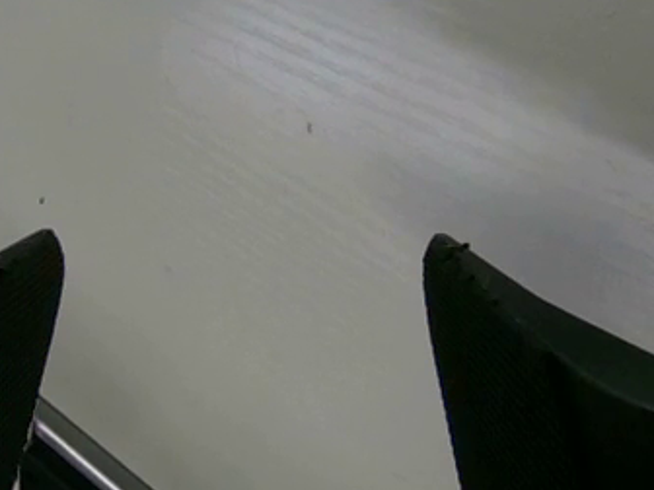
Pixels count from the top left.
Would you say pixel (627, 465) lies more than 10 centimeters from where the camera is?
No
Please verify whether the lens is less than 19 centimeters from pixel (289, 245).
No
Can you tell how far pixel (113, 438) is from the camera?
I'd estimate 33.9 centimeters.
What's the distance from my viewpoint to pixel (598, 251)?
18.4 centimeters.
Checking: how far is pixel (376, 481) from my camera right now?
Around 25.9 centimeters.
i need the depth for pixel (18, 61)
26.7 centimeters or so.
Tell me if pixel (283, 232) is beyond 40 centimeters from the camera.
No
